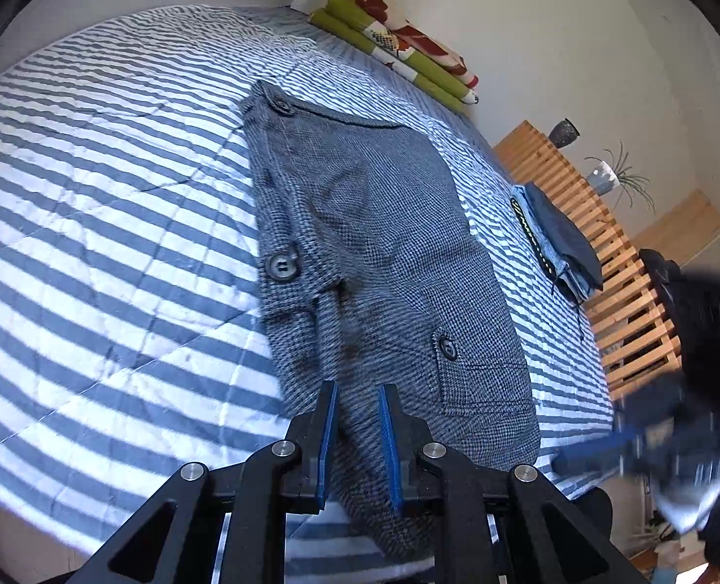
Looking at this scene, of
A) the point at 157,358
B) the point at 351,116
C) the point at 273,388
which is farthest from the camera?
the point at 351,116

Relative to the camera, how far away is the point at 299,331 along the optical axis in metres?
0.154

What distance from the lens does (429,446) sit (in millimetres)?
73

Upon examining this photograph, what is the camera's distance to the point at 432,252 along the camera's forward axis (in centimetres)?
25.7

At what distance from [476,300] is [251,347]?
0.191 meters

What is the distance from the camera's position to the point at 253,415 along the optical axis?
0.451 ft

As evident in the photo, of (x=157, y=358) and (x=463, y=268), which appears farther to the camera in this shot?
(x=463, y=268)

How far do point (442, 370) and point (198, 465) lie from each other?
0.543 feet

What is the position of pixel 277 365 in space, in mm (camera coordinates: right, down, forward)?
(-44, 39, 153)

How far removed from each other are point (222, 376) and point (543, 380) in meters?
0.391

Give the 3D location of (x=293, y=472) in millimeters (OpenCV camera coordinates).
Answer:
(-17, 46, 66)

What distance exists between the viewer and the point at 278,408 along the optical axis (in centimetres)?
14.8

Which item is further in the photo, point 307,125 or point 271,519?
point 307,125

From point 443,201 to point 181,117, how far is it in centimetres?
27.8

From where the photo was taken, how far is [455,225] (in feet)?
0.931

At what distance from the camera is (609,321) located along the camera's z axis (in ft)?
2.342

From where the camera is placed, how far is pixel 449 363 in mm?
202

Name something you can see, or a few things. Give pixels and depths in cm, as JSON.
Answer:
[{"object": "striped quilt", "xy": [113, 222], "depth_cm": 13.7}]
